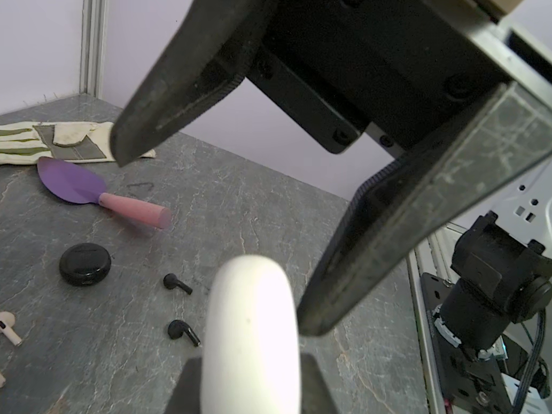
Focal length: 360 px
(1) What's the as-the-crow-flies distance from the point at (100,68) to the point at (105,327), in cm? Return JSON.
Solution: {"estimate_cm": 64.4}
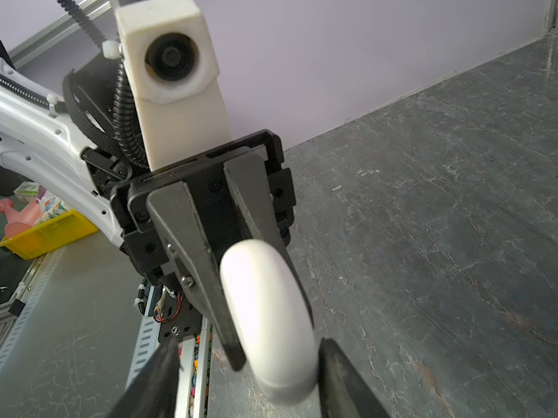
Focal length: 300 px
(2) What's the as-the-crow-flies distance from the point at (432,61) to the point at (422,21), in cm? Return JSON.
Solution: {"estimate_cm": 8.1}
